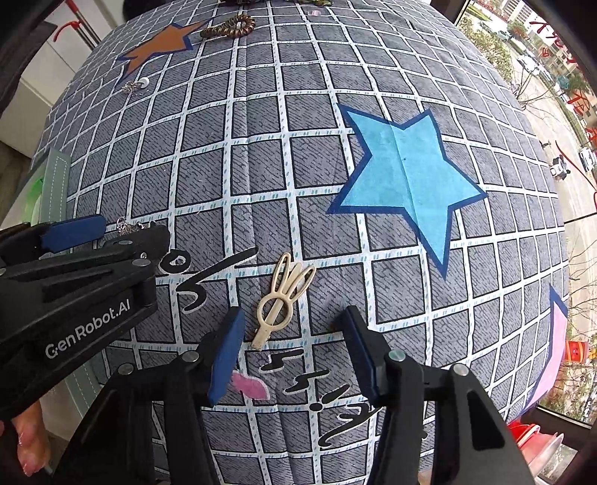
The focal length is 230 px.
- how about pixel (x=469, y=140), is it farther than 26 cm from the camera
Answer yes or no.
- No
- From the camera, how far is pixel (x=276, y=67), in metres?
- Pixel (x=276, y=67) sits about 0.144 m away.
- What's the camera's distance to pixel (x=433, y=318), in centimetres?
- Maybe 12.5 cm.
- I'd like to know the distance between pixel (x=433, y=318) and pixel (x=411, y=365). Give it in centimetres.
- approx 7.8 cm
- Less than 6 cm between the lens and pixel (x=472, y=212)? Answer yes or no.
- No
